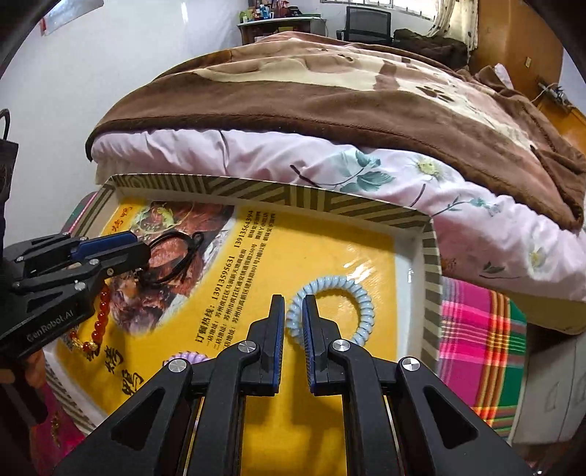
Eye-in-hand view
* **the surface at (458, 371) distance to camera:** 10.6 cm
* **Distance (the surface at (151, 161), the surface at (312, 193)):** 41.6 cm
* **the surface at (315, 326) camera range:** 9.3 cm
